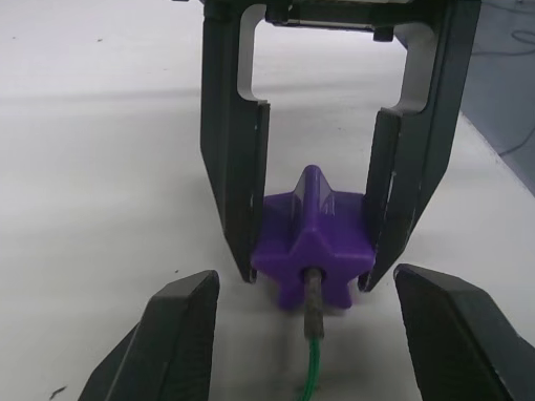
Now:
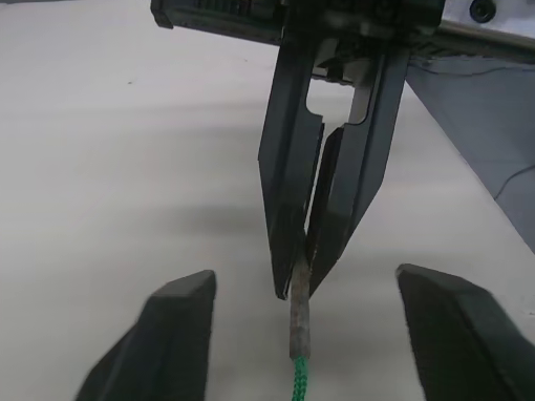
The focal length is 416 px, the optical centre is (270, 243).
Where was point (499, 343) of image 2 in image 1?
on the gripper
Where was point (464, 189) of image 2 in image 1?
[469, 150]
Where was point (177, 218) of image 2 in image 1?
[153, 181]
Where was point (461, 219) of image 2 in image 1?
[469, 182]
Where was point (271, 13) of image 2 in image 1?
out of view
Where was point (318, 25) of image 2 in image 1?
moved
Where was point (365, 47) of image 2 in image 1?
moved
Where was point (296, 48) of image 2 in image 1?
moved
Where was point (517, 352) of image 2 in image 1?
on the gripper
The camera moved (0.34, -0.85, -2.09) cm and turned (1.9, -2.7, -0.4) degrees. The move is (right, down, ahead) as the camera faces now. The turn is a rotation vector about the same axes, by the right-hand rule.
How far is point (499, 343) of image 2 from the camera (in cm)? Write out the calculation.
Match in image 1: it moves with the camera, so can't triangulate
Depth ≈ 6.3 cm
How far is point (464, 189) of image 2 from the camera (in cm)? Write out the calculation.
Match in image 1: (469, 150)
Lens distortion: small
Without the rotation = (469, 150) rotated by (-1.9, 2.7, 0.4) degrees = (493, 164)
Shift in x = 493 - 464 = 29 px
Pixels from centre = 493 - 270 = 223 px
Depth = (focal length * move right - pixels from centre * move ahead) / shift = (416 * 0.34 - 223 * (-2.09)) / 29 = (141.44 - (-466.07)) / 29 = 607.51 / 29 = 20.9 cm
